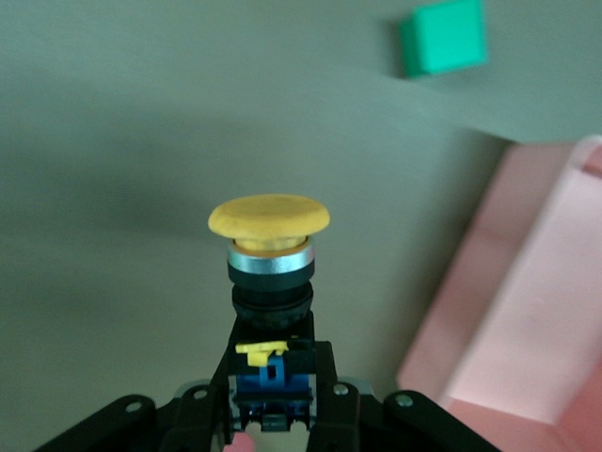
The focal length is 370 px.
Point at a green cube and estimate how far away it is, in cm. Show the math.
Location: (444, 40)
Edges: (402, 44), (484, 30)
Span in the image = √((484 − 402)² + (44 − 30)²) = 83 px
Actual span ≈ 6.5 cm
Distance = focal length × actual span ÷ span in the image = 370 × 6.5 ÷ 83 = 29.0 cm
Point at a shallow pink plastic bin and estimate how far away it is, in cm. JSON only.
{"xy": [506, 348], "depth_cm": 43.1}
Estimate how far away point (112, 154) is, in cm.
35.0
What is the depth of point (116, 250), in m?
0.379
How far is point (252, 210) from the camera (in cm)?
12.8
